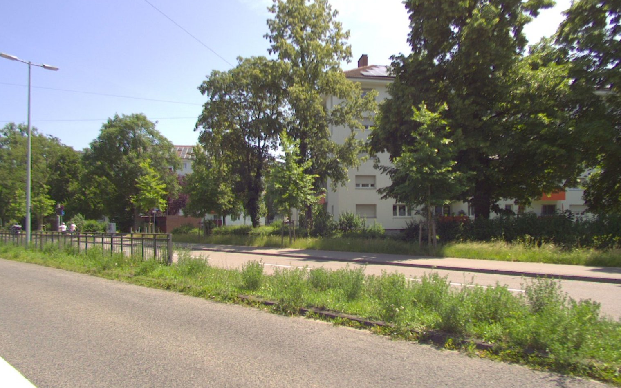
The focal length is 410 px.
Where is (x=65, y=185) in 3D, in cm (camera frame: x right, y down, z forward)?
(-4162, -141, 6867)

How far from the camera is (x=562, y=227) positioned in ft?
56.1

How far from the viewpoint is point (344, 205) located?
37.3 m

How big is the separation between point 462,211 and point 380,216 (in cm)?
750

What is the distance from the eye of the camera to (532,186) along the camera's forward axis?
2265 cm

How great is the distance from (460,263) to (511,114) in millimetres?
12879

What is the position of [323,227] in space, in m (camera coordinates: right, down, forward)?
(0.86, 2.06, 25.73)

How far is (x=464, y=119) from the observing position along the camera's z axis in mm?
19252

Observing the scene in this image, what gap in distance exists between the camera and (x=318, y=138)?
2772 cm

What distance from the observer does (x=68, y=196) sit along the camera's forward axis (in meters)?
67.3

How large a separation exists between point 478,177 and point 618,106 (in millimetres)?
10610

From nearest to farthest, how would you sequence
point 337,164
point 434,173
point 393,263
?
1. point 393,263
2. point 434,173
3. point 337,164

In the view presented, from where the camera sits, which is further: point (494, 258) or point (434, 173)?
point (434, 173)

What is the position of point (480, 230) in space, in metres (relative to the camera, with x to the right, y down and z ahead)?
(7.87, 1.66, 19.00)

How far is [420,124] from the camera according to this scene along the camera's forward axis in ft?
65.8

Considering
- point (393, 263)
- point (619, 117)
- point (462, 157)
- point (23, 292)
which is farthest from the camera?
point (619, 117)

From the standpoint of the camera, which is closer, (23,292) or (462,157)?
(23,292)

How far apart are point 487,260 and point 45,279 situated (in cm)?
1371

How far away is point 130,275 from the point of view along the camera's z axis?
33.6 ft

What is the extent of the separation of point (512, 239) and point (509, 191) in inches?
221

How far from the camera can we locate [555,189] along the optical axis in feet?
79.3

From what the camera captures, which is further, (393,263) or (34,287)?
(393,263)

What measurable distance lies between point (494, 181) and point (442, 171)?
7139mm
